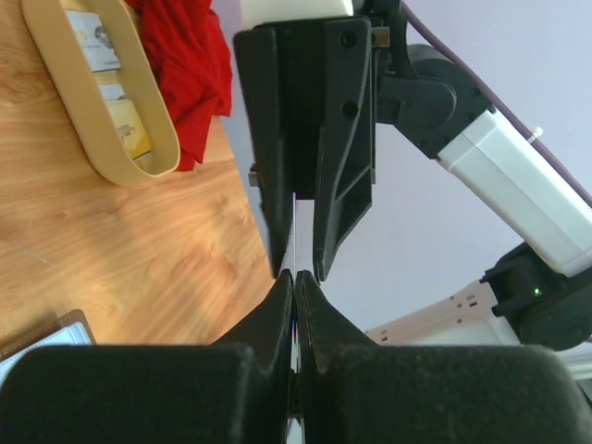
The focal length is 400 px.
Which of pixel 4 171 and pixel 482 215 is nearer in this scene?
pixel 4 171

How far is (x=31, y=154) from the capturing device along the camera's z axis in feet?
1.006

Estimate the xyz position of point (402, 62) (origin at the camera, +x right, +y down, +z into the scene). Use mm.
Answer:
(70, -105, 262)

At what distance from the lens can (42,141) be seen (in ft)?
1.046

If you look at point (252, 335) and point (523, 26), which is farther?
point (523, 26)

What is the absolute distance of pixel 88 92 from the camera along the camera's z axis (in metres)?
0.334

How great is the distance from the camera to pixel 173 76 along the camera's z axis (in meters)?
0.504

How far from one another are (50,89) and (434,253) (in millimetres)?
647

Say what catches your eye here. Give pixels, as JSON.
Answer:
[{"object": "thin flat credit card", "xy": [295, 231]}]

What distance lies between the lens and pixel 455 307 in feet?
1.388

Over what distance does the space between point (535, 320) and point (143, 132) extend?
43.1cm

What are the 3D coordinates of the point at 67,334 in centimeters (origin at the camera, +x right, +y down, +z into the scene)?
(-15.3, 7.5, 26.6)

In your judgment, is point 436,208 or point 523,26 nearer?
point 523,26

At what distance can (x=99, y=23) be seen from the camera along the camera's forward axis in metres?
0.401

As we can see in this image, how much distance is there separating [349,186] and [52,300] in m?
0.237

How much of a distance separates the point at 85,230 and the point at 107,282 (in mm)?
49

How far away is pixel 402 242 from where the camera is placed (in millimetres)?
758

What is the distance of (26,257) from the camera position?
281 millimetres
